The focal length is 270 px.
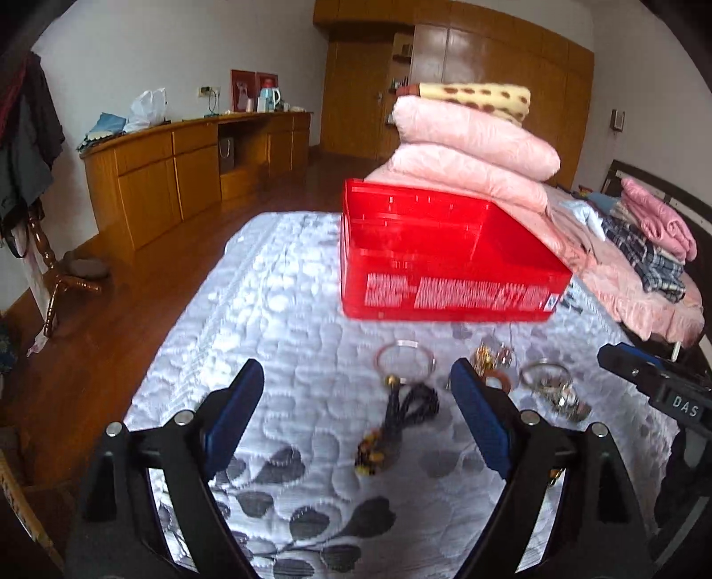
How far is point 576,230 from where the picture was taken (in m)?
0.731

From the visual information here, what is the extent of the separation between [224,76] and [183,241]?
1.616 metres

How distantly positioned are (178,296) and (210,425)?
1132 mm

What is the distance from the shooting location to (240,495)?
114mm

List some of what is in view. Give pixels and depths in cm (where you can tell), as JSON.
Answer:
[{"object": "wooden cabinet", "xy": [177, 174], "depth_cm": 119.7}, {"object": "red plastic box", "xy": [445, 258]}, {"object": "thin bangle", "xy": [404, 358]}, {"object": "dark beaded string", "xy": [400, 419]}]

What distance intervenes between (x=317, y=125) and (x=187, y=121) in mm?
2854

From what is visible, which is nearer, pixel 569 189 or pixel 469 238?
pixel 469 238

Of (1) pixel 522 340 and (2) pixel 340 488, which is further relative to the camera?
(1) pixel 522 340

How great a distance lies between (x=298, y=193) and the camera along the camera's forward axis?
2.025m

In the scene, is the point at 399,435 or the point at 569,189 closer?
the point at 399,435

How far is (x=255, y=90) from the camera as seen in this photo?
2.026 m

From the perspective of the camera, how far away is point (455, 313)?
0.246 metres

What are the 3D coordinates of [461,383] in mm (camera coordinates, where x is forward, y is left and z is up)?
(97, -40, -35)

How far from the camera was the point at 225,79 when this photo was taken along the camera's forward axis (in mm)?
1619

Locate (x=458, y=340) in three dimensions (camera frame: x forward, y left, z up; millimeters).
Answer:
(238, -92, -44)

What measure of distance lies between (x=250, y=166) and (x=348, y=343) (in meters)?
2.057

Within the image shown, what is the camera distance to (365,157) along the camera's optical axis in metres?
3.683

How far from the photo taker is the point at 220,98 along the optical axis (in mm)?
1675
